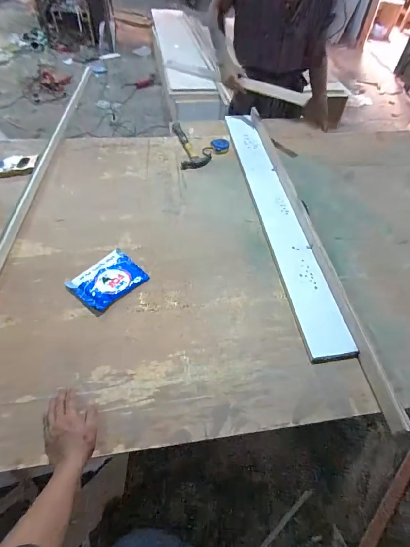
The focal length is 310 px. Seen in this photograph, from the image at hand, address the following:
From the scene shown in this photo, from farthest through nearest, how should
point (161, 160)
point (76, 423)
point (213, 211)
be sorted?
1. point (161, 160)
2. point (213, 211)
3. point (76, 423)

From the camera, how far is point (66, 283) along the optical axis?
34.89 inches

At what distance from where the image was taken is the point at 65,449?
1.917 ft

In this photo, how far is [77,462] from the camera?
55.9 centimetres

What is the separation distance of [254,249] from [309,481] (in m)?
0.983

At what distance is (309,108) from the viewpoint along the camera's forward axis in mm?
1626

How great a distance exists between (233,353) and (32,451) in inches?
18.66

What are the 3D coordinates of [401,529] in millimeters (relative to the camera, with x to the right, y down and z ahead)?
(762, 988, 1107)

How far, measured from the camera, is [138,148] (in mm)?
1327

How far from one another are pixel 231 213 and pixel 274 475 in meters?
1.074

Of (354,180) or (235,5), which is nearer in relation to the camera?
(354,180)

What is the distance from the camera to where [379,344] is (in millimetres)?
780

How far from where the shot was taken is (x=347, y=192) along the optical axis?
1.118 m

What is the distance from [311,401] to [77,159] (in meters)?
1.165

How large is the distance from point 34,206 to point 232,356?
0.820m

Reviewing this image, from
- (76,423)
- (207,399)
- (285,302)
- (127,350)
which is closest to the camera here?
(76,423)

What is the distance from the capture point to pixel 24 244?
0.955 metres

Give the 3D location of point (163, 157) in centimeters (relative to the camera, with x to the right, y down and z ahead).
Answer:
(-16.7, -47.2, 129.0)

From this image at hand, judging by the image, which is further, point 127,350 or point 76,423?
point 127,350

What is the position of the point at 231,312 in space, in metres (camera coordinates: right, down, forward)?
(0.076, 0.110, 0.839)

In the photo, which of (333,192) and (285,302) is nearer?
(285,302)

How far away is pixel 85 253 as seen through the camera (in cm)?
95.9

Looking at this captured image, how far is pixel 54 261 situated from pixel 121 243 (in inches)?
7.81
